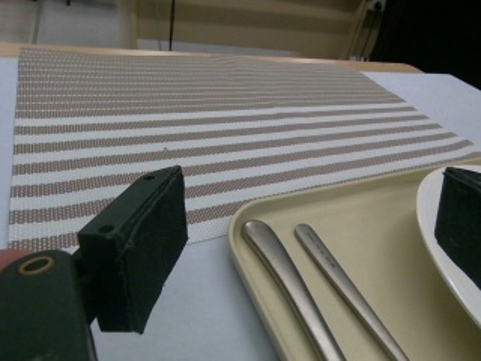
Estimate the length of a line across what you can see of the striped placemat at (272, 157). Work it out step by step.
True size ~ 36.8 cm
Opposite edges: (14, 149), (440, 163)
Size in pixels = sqrt((440 - 14)**2 + (163 - 149)**2) = 426 px
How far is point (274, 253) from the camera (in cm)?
18.6
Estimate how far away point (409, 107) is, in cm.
45.5
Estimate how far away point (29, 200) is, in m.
0.188
